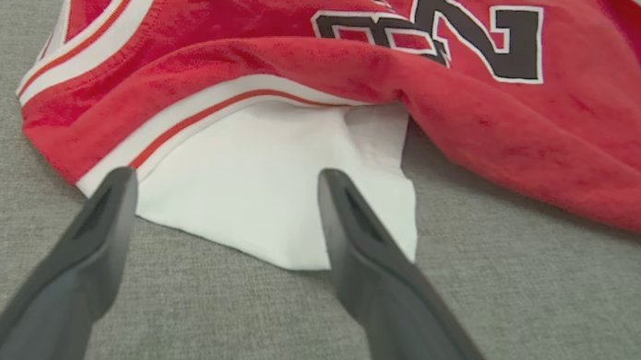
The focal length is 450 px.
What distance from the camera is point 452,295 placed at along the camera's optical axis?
0.183m

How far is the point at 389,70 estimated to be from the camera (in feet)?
0.652

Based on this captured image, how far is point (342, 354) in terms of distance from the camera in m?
0.154

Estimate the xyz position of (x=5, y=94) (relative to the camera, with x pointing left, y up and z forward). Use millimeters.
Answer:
(144, 40, 180)

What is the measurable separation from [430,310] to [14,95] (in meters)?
0.198

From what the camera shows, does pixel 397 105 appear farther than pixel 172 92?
Yes

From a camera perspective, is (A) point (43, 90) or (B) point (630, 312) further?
(B) point (630, 312)

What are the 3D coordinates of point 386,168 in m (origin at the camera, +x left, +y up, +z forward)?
(-0.029, 0.005, 0.210)

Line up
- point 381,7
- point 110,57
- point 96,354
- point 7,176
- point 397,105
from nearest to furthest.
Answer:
point 96,354, point 7,176, point 110,57, point 381,7, point 397,105

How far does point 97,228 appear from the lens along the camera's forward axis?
77 millimetres

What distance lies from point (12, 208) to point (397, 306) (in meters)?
0.142

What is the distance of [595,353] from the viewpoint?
187 millimetres

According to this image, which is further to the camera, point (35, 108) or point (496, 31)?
point (496, 31)

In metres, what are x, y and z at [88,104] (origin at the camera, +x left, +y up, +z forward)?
(0.097, 0.032, 0.173)

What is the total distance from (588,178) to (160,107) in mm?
184

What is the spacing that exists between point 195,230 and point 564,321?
0.142 metres

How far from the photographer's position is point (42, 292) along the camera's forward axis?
63 millimetres

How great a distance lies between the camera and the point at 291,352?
0.488ft

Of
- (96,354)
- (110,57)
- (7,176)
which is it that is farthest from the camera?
(110,57)

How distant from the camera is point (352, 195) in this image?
0.319ft

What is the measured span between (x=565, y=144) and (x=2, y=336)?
22.0cm

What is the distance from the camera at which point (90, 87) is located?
173mm
